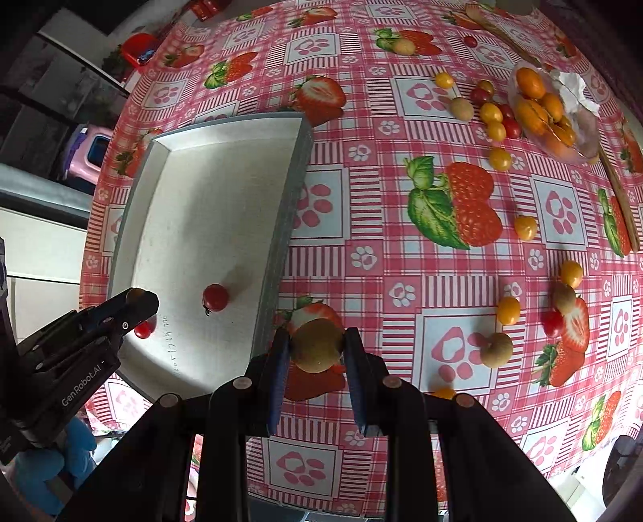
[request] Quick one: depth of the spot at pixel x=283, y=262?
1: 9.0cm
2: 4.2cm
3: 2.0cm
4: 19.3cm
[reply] 4
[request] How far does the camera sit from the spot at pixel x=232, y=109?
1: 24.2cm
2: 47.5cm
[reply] 1
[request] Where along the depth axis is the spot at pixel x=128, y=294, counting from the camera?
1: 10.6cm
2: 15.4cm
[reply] 2
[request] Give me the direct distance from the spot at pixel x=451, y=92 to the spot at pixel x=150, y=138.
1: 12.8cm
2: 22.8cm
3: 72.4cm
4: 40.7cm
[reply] 4
